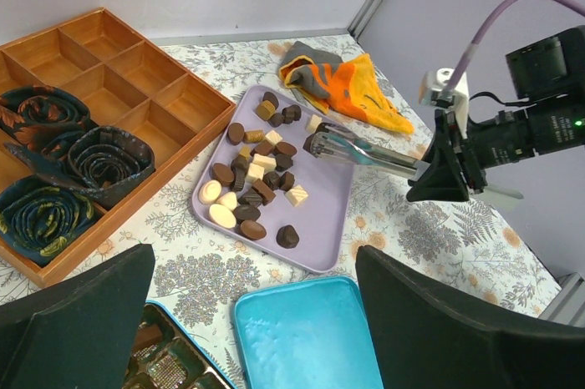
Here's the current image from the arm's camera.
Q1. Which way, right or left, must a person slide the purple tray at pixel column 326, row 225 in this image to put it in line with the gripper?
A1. left

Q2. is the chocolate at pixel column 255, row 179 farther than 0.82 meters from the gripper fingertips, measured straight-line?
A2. no

